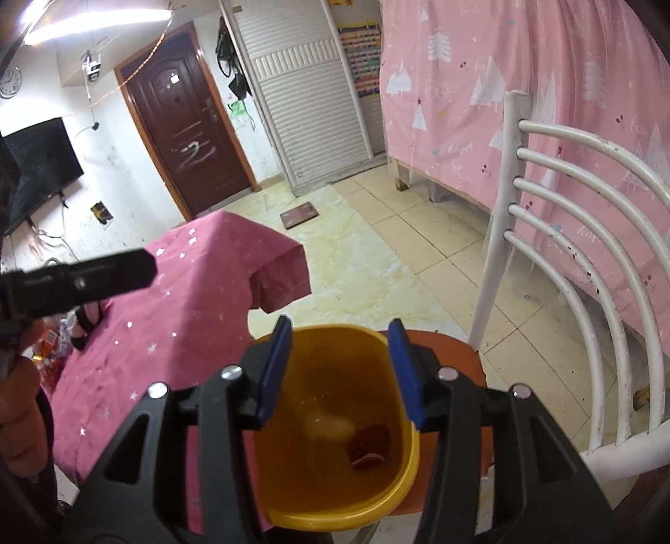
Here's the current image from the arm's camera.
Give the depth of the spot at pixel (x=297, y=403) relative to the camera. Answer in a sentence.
The camera is separated from the spot at pixel (x=297, y=403) by 14.3 inches.
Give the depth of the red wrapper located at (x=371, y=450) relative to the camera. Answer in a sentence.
The camera is separated from the red wrapper located at (x=371, y=450) by 12.8 inches.
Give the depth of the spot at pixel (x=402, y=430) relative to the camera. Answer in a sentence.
The camera is separated from the spot at pixel (x=402, y=430) by 11.9 inches.
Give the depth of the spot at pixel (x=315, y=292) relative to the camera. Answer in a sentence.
The camera is separated from the spot at pixel (x=315, y=292) by 49.6 inches.
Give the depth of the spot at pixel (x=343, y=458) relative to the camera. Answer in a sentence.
The camera is separated from the spot at pixel (x=343, y=458) by 12.8 inches.
